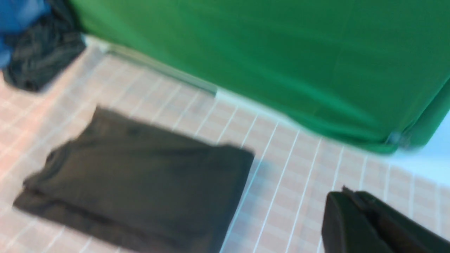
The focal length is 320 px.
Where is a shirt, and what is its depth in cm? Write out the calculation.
Location: (140, 182)
Opposite edges: (46, 158), (235, 213)
Span in the image = √((235 - 46)² + (213 - 158)²) = 197 px
Real span ≈ 37.9 cm
Distance = focal length · real span / span in the image = 320 · 37.9 / 197 = 61.6 cm
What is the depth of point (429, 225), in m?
0.59
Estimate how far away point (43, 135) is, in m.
0.66
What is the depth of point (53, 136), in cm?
66.4
